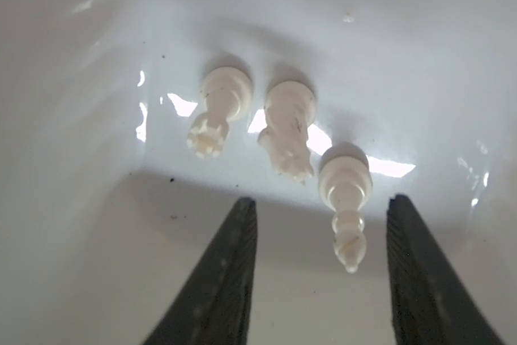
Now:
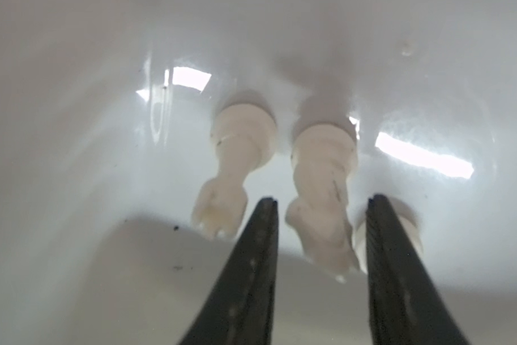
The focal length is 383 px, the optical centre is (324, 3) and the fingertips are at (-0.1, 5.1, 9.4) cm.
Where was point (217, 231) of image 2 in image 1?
[205, 149]
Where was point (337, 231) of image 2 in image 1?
[298, 150]
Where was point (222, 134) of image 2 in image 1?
[208, 88]
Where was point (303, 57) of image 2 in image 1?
[270, 27]
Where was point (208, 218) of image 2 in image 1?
[198, 141]
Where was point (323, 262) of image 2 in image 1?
[286, 167]
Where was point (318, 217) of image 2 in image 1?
[284, 139]
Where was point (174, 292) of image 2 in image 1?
[171, 236]
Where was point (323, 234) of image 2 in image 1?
[287, 150]
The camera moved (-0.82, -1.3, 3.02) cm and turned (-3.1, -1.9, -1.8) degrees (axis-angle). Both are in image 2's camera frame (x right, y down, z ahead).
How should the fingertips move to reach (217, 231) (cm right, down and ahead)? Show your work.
Same point in image 1: (205, 149)
Lens distortion: small
Corrected for the turn = (205, 149) rotated by (3.1, 1.9, 1.8) degrees = (217, 121)
Shift in y = 121 - 231 = -110 px
Pixels from centre = 121 - 3 = 118 px
Depth = (focal length * move down - pixels from centre * move ahead) / shift = (383 * (-1.3) - 118 * 3.02) / (-110) = (-497.9 - 356.36) / (-110) = -854.26 / (-110) = 7.8 cm
Right of the camera ~ -2.2 cm
Down from the camera ~ 4.3 cm
Offset = (right, down, depth) - fingertips = (-2.2, 4.3, 7.8) - (-0.1, 5.1, 9.4) = (-2.1, -0.8, -1.6) cm
Would closing now pinch that exact spot? maybe
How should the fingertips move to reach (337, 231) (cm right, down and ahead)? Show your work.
Same point in image 1: (298, 150)
Lens distortion: small
Corrected for the turn = (298, 150) rotated by (3.1, 1.9, 1.8) degrees = (307, 126)
Shift in y = 126 - 231 = -105 px
Pixels from centre = 126 - 3 = 123 px
Depth = (focal length * move down - pixels from centre * move ahead) / shift = (383 * (-1.3) - 123 * 3.02) / (-105) = (-497.9 - 371.46) / (-105) = -869.36 / (-105) = 8.3 cm
Right of the camera ~ 0.3 cm
Down from the camera ~ 4.6 cm
Offset = (right, down, depth) - fingertips = (0.3, 4.6, 8.3) - (-0.1, 5.1, 9.4) = (0.4, -0.5, -1.1) cm
Would closing now pinch that exact spot? yes
